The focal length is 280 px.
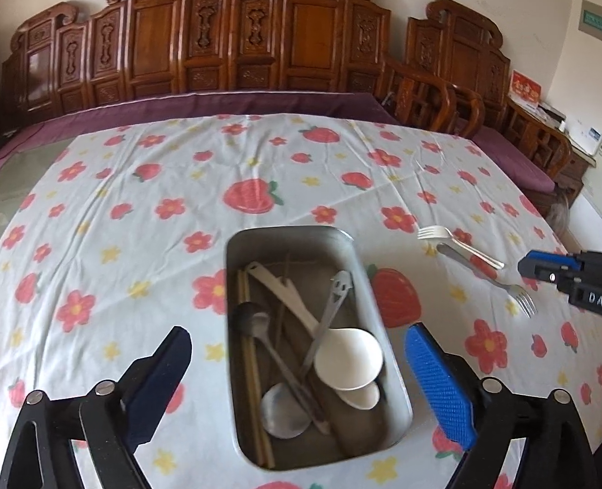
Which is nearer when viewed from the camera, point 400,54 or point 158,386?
point 158,386

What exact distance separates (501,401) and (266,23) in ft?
4.38

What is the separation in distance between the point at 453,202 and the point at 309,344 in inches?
14.37

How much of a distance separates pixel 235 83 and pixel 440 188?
3.282 ft

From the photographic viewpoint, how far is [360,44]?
1.02 metres

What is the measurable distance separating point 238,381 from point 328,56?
1.26m

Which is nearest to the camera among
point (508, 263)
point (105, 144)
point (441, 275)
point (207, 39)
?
point (441, 275)

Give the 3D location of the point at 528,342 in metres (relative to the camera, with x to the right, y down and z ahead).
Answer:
(0.295, 0.124, 0.263)

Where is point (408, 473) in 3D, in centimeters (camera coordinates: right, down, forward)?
(9.2, 19.3, 17.0)

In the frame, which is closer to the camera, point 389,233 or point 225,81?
point 389,233

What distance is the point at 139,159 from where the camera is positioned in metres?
0.44

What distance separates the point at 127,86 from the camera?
96.9 centimetres

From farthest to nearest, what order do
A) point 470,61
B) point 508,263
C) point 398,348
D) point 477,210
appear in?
point 470,61
point 477,210
point 508,263
point 398,348

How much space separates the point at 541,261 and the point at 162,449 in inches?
14.18

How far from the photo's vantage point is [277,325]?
0.841ft

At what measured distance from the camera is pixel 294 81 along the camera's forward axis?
1.10 m

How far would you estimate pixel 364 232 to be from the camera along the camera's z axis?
0.36m

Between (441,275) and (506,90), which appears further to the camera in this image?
(506,90)

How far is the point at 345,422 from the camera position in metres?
0.20

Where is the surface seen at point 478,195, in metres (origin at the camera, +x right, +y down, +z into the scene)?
(0.351, -0.099, 0.480)

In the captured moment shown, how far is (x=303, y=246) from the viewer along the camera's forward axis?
0.967 ft

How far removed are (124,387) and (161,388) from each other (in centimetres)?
1.6

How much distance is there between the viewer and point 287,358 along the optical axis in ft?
0.79
